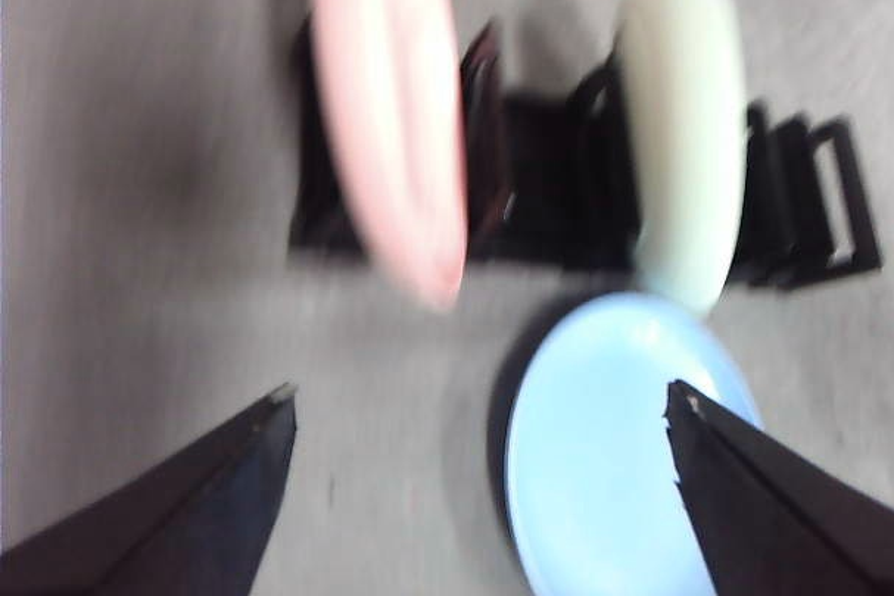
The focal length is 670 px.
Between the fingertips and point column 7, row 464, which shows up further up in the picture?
In the picture, the fingertips appear further up.
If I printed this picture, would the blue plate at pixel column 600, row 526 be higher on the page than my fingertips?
No.
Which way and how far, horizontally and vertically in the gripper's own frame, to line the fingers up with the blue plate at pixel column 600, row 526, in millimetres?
Move the gripper 66 millimetres right and 213 millimetres down.
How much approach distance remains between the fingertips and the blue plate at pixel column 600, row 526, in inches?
Looks like 7.7 inches.
